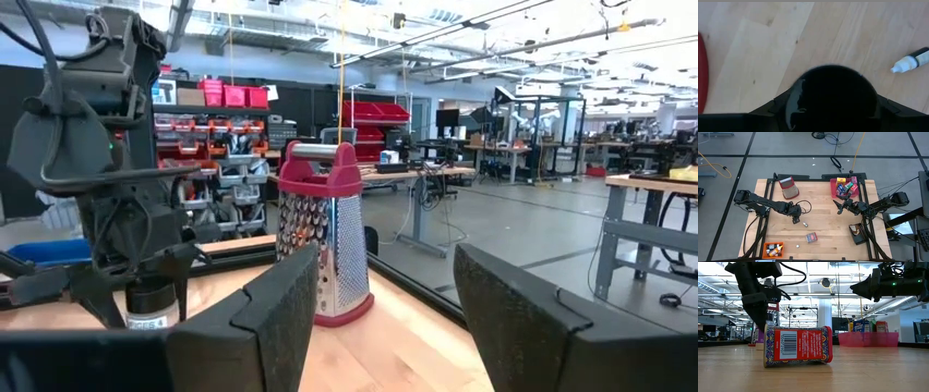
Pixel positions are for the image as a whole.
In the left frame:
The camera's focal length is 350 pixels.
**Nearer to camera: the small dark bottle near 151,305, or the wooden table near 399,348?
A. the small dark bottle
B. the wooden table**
A.

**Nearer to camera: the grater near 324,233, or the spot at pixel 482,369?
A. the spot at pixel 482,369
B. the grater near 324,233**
A.

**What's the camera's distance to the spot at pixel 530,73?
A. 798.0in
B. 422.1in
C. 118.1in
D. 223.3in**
D.

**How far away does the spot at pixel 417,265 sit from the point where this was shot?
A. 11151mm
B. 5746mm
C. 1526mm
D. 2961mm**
D.

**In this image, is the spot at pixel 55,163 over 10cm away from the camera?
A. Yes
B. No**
A.

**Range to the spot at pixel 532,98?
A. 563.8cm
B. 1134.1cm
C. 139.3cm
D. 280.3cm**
A.

